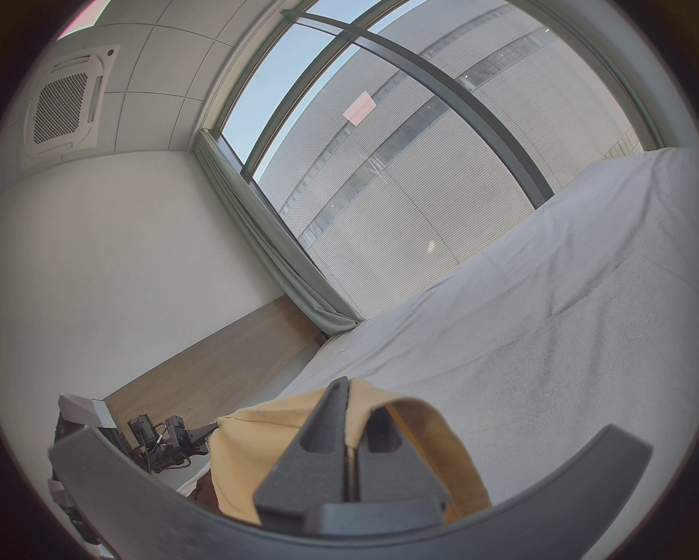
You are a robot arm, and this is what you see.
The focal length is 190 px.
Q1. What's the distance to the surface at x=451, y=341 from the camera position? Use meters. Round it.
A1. 0.40 meters

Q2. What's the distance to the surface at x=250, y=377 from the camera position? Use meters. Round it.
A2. 0.89 meters

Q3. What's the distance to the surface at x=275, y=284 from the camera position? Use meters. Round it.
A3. 1.39 meters

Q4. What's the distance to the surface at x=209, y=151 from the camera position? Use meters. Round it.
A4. 1.29 meters

